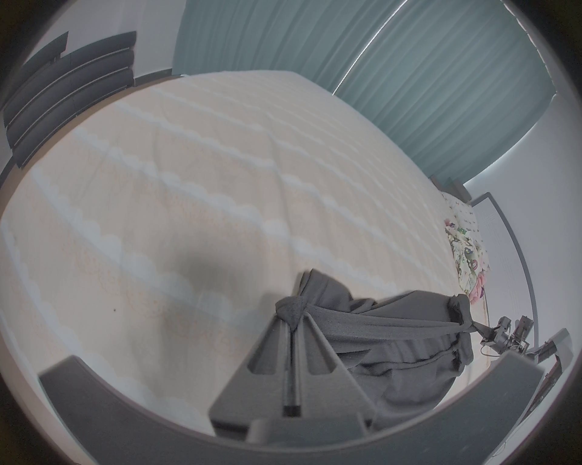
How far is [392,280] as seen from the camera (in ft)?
0.618

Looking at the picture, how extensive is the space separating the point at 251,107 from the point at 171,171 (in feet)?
0.732

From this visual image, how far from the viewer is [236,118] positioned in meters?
0.210

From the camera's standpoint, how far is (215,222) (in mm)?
121

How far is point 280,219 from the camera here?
0.151 meters

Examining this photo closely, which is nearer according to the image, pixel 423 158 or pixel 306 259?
pixel 306 259

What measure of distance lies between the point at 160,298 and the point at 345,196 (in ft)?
0.779

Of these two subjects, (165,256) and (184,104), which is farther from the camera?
(184,104)

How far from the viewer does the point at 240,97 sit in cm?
25.7

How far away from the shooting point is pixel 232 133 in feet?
0.616

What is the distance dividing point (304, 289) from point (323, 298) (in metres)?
0.017

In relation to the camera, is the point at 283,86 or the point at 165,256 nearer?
the point at 165,256

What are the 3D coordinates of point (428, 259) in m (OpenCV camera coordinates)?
(0.318, 0.062, 0.286)

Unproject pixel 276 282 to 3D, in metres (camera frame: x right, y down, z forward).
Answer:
(-0.011, 0.039, 0.121)

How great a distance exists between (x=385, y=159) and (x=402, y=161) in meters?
0.338

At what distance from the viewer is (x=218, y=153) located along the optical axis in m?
0.160

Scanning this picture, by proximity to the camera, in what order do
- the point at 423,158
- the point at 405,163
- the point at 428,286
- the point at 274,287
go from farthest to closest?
the point at 423,158
the point at 405,163
the point at 428,286
the point at 274,287

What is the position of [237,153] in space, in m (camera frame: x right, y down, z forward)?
(-0.062, -0.094, 0.171)

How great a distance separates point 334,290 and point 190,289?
0.110 m

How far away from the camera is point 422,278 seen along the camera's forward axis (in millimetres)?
234

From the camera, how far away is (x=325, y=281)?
0.127 meters

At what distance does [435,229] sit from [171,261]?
26.58 inches

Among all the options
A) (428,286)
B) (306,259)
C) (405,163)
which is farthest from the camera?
(405,163)
